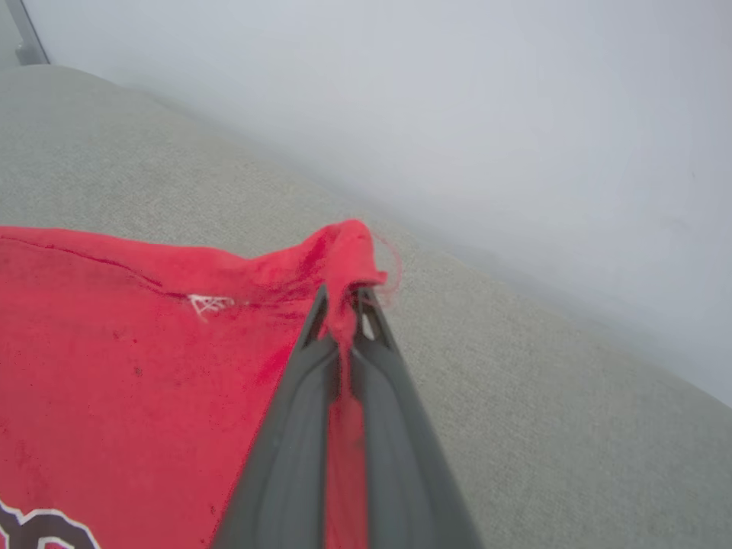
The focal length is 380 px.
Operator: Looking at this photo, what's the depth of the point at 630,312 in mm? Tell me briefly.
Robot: Around 502 millimetres.
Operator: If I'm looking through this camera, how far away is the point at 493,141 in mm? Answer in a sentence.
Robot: I'd estimate 445 millimetres.
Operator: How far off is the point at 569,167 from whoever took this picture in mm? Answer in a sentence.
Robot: The depth is 425 millimetres.
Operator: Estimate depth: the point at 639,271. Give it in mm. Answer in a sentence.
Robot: The point at 639,271 sits about 462 millimetres away.
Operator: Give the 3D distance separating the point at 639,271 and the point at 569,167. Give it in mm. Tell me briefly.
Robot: Just about 159 millimetres.
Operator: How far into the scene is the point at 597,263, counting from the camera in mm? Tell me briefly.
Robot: Somewhere near 481 millimetres.
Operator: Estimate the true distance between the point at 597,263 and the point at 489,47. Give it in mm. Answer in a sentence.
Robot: That's roughly 290 millimetres.
